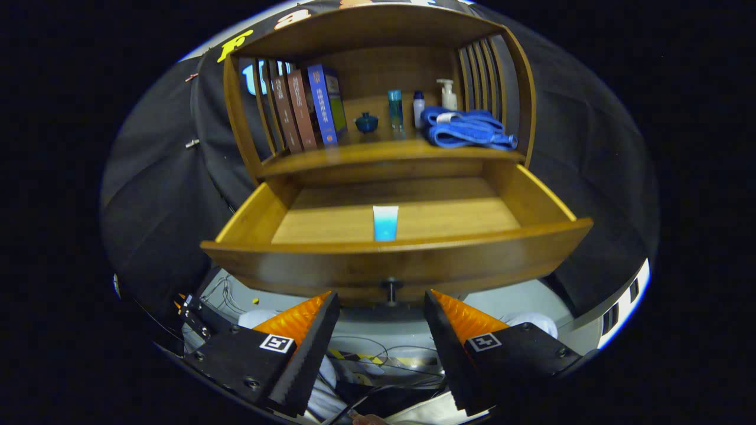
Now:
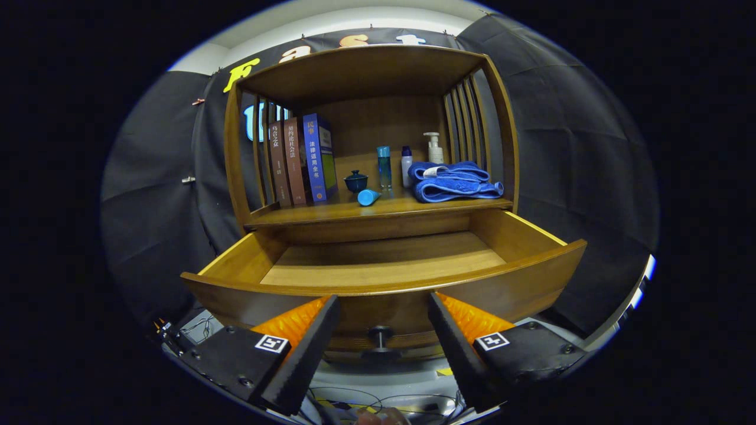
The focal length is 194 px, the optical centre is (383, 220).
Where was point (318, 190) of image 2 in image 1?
[328, 133]
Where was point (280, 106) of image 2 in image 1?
[281, 61]
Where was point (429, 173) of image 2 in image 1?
[442, 119]
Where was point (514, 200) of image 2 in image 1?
[527, 156]
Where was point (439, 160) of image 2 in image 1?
[452, 106]
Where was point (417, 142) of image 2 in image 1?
[430, 88]
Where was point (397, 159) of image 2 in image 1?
[408, 101]
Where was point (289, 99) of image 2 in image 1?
[290, 55]
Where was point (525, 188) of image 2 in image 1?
[537, 144]
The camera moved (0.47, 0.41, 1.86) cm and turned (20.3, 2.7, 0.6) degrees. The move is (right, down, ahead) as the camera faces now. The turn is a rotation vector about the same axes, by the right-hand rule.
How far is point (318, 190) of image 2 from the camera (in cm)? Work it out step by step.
Match in image 1: (328, 133)
Lens distortion: too large to triangulate
Depth by eye ≈ 50.6 cm
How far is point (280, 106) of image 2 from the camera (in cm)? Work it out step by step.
Match in image 1: (281, 61)
Lens distortion: too large to triangulate
Depth by eye ≈ 45.6 cm
